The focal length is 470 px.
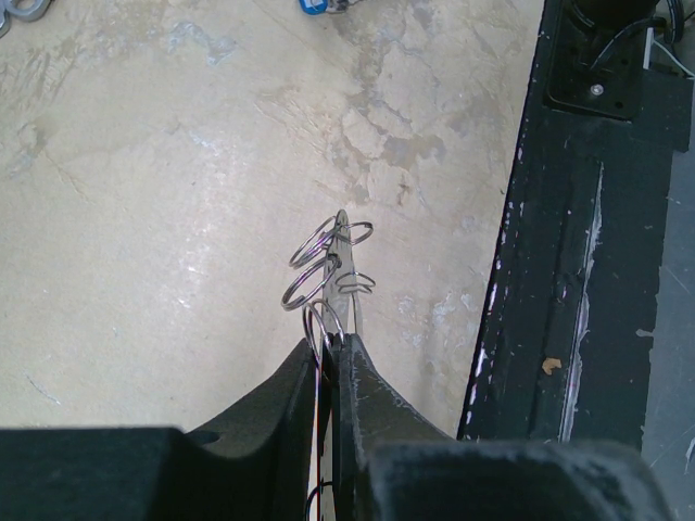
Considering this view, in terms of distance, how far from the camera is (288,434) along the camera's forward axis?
83 mm

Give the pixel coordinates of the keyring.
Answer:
(329, 266)

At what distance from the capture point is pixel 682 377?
0.991ft

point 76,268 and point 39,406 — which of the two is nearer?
point 39,406

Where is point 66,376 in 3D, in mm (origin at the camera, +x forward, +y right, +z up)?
(310, -185, -76)

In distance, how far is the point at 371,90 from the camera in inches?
14.48

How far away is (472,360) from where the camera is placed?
12.30 inches

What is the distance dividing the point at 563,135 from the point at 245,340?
279 millimetres

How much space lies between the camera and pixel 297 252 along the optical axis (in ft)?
1.091

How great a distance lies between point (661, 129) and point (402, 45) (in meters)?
0.211

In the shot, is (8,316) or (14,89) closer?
(8,316)

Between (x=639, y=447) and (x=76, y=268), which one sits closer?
(x=639, y=447)

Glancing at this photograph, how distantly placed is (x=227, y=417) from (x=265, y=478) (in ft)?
0.081

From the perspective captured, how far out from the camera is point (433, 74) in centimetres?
37.2

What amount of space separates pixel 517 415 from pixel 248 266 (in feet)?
0.675

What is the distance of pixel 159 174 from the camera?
34.9cm

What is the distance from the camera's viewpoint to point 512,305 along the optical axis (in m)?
0.320

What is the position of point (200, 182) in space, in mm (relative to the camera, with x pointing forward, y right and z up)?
(347, -108, 57)
